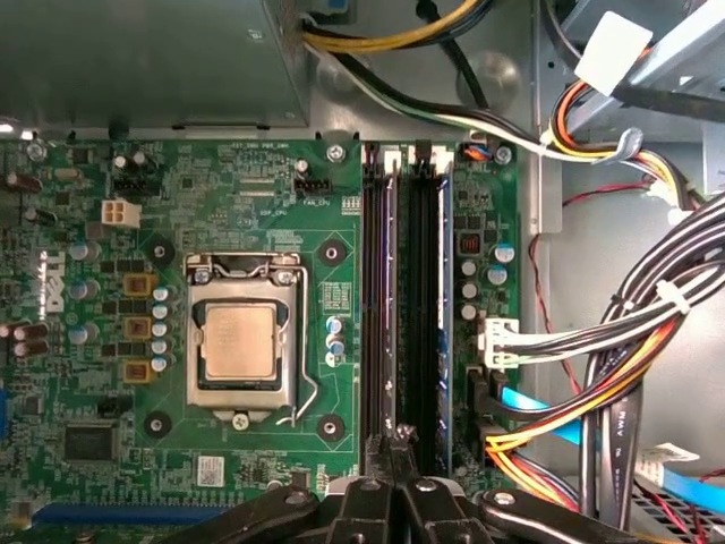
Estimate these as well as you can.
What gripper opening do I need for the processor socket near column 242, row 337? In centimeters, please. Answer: 5.0 cm
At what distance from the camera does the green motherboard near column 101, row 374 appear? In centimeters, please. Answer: 19.5 cm
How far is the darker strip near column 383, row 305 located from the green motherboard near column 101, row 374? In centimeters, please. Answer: 12.7 cm
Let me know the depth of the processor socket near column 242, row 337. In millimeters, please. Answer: 189 mm
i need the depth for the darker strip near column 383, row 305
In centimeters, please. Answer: 18.5 cm
